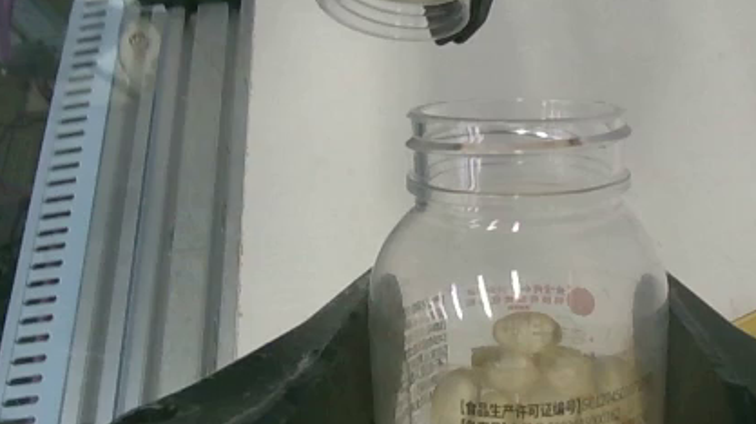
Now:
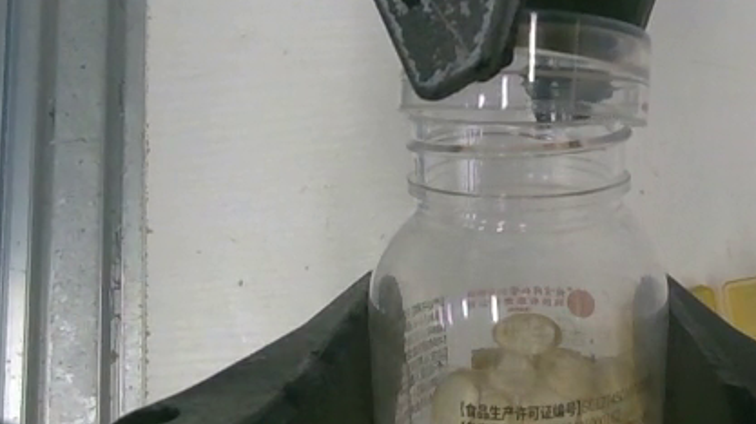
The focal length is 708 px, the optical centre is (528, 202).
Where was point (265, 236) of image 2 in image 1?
hidden
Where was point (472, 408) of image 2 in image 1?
moved
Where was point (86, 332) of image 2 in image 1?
hidden
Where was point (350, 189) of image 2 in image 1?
hidden
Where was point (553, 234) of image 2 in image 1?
moved
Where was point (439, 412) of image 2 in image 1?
moved
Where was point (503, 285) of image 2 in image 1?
moved
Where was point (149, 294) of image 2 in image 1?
hidden
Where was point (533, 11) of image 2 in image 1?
moved
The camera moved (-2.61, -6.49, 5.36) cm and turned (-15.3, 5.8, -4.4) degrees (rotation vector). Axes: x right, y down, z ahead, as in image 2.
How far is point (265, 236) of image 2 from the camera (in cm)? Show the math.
Same point in image 1: hidden, so can't triangulate
Depth by eye ≈ 31.6 cm
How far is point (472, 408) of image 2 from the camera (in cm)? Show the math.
Same point in image 1: it moved, so can't triangulate
Depth by eye ≈ 10.0 cm
